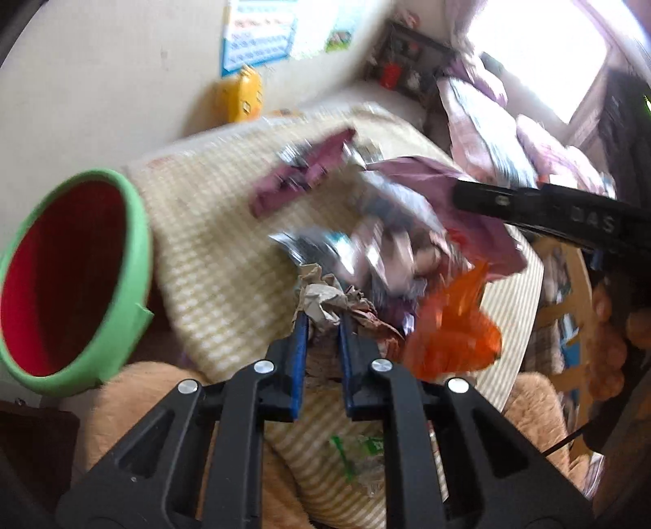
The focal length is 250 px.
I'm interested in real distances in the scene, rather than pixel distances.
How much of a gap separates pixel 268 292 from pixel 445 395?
7.03 inches

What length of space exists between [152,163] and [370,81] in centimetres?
245.5

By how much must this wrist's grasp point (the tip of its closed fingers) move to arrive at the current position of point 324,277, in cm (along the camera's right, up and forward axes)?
(0.1, 1.9, 5.4)

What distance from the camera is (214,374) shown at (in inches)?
6.62

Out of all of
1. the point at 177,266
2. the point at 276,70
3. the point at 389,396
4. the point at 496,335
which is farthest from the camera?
the point at 276,70

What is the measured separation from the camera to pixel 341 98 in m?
1.540

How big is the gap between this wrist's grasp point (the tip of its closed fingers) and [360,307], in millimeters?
38

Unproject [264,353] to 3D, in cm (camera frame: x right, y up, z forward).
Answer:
(-4.7, -7.8, 18.6)

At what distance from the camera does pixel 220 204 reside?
255mm

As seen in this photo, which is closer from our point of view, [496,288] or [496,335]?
[496,335]

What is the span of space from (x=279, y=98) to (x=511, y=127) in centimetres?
138.6

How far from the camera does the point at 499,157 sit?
508mm

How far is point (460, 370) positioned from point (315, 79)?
144.5 cm

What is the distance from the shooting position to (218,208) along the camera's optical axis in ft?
0.824

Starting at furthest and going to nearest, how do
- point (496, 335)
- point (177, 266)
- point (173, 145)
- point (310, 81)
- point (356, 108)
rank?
1. point (310, 81)
2. point (356, 108)
3. point (173, 145)
4. point (177, 266)
5. point (496, 335)

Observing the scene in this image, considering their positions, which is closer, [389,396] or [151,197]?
[389,396]

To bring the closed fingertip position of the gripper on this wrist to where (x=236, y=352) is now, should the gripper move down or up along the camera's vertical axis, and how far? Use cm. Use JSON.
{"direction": "down", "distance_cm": 4.1}

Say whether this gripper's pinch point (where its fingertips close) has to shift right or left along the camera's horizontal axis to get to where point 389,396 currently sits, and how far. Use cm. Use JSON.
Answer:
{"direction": "right", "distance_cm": 2.0}

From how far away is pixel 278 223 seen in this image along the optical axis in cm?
26.2

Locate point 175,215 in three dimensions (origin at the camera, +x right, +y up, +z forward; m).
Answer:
(-0.156, 0.043, 0.230)

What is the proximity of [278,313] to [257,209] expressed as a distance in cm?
11.5

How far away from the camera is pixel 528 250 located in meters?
0.387

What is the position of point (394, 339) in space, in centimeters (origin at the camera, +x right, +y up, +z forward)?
(5.2, -6.1, 17.0)

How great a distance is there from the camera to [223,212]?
0.823 feet

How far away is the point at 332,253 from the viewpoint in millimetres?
210

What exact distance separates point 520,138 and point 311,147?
1.252 metres

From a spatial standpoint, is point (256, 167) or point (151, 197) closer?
point (151, 197)
